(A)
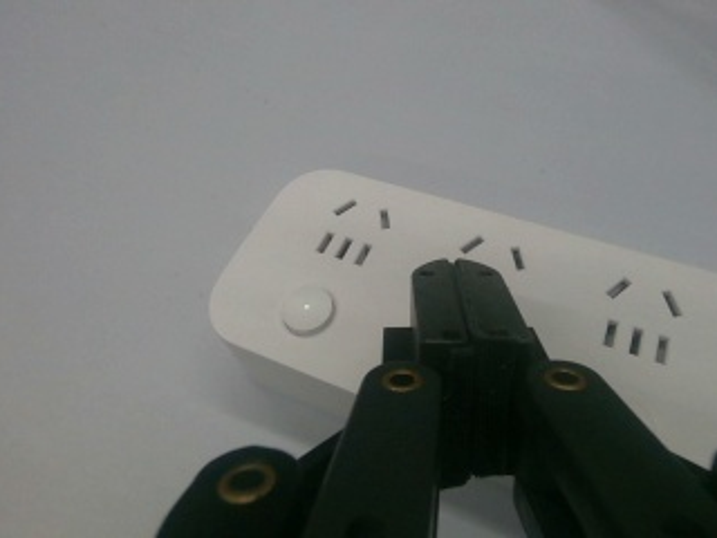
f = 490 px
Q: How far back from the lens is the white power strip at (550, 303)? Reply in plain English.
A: Approximately 0.13 meters.
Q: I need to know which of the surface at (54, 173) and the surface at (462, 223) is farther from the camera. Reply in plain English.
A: The farther one is the surface at (54, 173).
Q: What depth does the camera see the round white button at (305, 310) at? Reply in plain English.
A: About 0.14 meters.
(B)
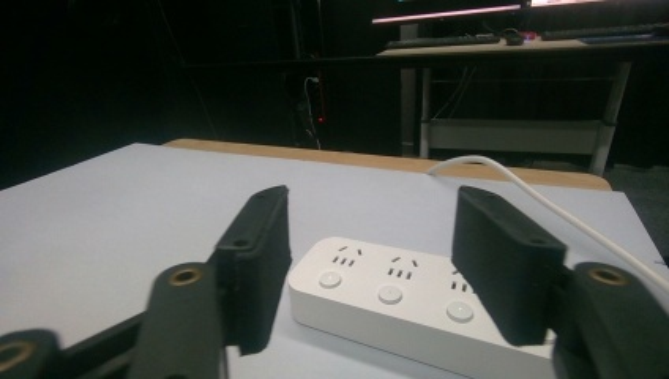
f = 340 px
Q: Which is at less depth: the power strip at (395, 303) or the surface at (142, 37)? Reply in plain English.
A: Pretty sure it's the power strip at (395, 303).
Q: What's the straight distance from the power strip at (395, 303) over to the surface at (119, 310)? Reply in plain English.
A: Looks like 0.21 meters.
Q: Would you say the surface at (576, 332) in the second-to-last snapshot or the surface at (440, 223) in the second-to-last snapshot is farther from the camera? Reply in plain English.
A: the surface at (440, 223) in the second-to-last snapshot
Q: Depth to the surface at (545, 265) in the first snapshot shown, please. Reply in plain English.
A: 0.14 meters or so.
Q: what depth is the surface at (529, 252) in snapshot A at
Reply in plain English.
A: Around 0.14 meters.
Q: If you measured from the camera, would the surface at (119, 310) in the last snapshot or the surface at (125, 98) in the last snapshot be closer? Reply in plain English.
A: Going with the surface at (119, 310) in the last snapshot.
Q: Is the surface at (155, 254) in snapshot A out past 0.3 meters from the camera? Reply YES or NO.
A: NO
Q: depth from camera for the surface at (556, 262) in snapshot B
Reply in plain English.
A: 0.07 meters.
